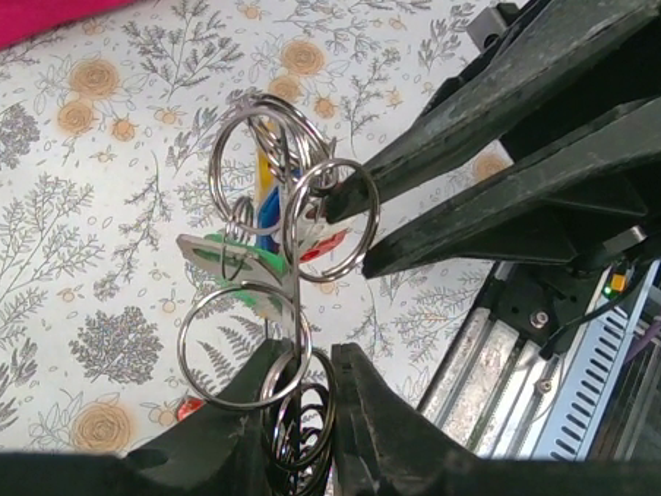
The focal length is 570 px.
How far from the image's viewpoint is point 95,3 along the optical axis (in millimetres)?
493

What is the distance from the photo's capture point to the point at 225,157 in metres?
0.475

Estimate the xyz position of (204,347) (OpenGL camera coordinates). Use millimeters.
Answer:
(-93, -73, -412)

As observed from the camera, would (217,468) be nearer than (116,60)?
Yes

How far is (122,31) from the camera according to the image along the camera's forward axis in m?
0.502

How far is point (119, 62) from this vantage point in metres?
0.490

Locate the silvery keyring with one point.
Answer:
[268,204]

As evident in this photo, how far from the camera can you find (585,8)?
0.110 m

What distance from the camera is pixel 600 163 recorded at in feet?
0.351

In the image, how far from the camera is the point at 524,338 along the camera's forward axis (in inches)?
18.39

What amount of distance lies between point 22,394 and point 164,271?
0.128 meters

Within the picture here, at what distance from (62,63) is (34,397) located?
0.907ft

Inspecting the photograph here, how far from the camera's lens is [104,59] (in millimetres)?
488

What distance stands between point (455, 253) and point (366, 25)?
478mm

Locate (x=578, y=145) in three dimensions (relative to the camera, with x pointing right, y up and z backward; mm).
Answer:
(46, 19, -108)

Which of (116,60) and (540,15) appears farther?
(116,60)

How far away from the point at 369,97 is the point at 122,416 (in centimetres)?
34.3

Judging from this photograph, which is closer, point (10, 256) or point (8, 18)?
point (10, 256)
